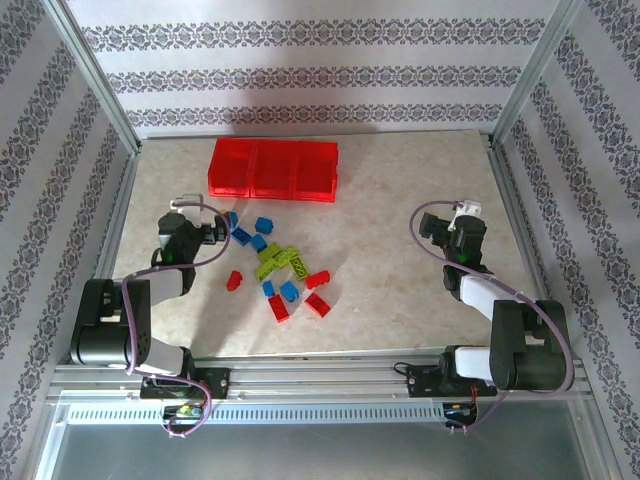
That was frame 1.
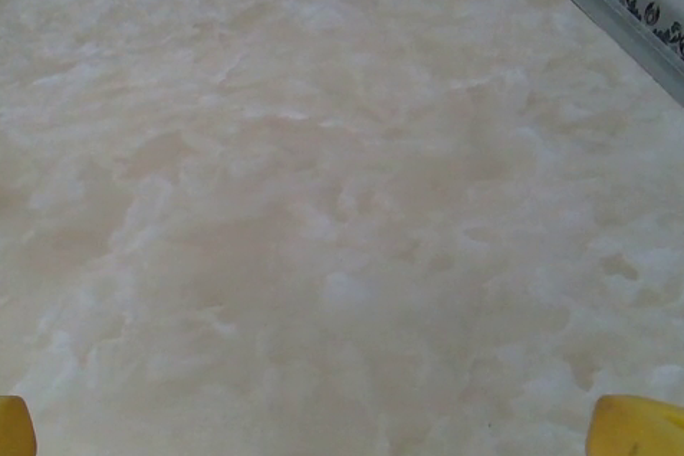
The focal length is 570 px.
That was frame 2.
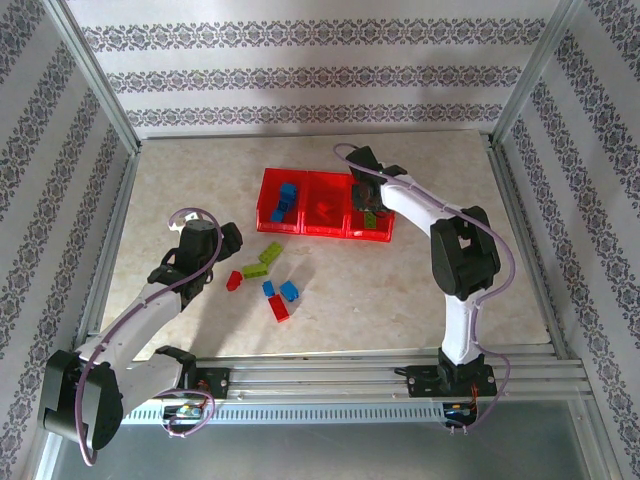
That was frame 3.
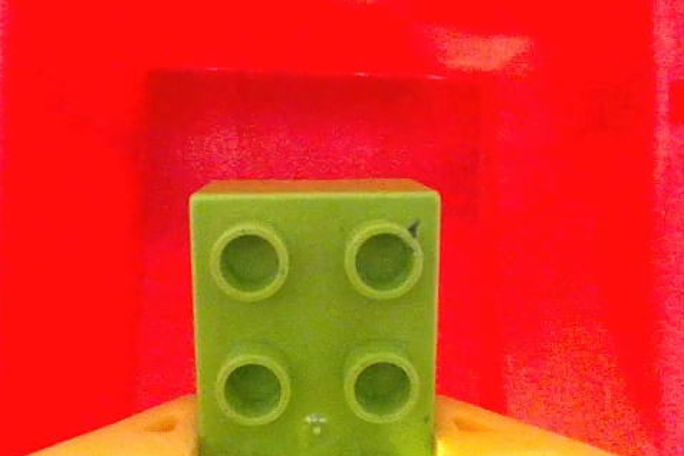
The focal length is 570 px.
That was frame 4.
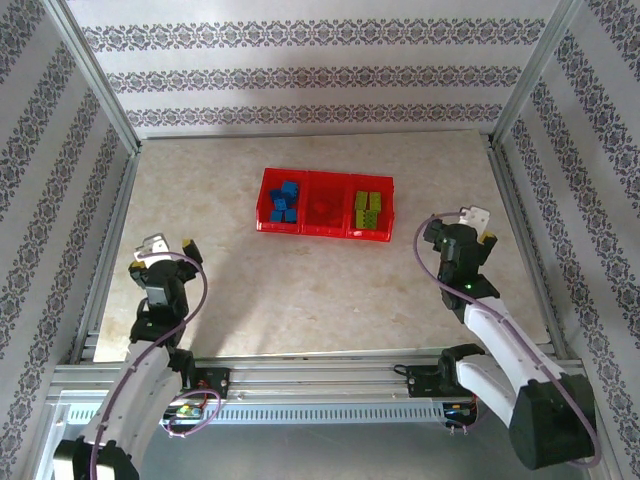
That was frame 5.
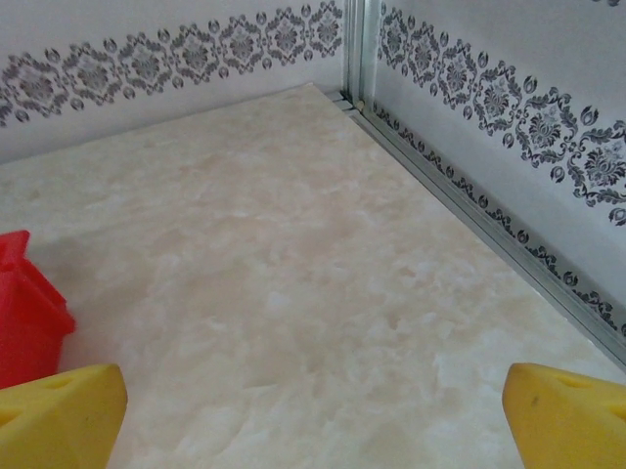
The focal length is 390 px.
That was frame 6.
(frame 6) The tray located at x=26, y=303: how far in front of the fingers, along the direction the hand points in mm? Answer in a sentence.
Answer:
The fingertips would draw even with the tray located at x=26, y=303 after a forward move of 128mm.
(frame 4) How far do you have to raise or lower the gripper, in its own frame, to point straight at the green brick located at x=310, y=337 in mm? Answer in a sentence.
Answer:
Aligning the fingers with the green brick located at x=310, y=337, as seen in the wrist camera, takes a vertical move of 25mm up.
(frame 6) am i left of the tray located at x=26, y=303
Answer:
no
